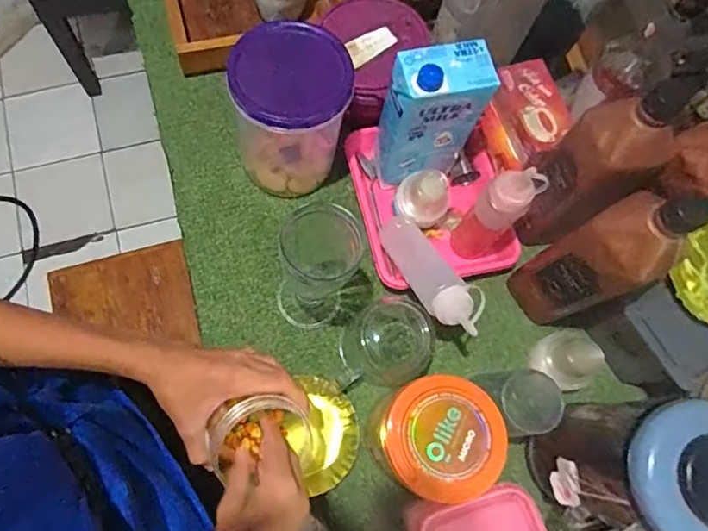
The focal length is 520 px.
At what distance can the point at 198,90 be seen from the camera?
2.338ft

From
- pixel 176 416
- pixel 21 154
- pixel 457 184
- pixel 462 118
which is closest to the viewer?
pixel 176 416

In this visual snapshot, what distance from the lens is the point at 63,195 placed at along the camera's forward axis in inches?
71.69

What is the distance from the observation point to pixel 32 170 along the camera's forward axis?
173.2 cm

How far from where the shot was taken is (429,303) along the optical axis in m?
0.558

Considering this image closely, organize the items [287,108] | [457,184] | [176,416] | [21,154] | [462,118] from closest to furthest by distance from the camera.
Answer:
[176,416], [287,108], [462,118], [457,184], [21,154]

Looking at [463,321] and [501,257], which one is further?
[501,257]

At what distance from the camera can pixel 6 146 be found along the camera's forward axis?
1.763 metres

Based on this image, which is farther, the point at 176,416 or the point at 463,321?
the point at 463,321

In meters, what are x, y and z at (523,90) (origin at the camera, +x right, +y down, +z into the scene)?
(0.203, -0.212, 0.642)

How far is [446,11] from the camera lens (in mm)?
648

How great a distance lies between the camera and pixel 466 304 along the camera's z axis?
542 millimetres

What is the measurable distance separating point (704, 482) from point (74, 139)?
6.455ft

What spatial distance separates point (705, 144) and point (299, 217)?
0.382 m

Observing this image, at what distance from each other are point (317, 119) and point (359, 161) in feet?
0.500

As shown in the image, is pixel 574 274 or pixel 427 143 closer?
pixel 574 274

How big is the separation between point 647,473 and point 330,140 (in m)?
0.481

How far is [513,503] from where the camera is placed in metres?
0.477

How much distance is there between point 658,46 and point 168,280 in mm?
1675

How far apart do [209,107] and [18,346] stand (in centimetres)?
44.0

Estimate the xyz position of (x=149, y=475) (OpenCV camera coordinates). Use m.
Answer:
(-0.191, 0.196, 0.468)

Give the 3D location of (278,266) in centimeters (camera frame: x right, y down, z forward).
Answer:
(-9.5, 0.2, 64.6)

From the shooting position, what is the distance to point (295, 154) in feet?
2.231
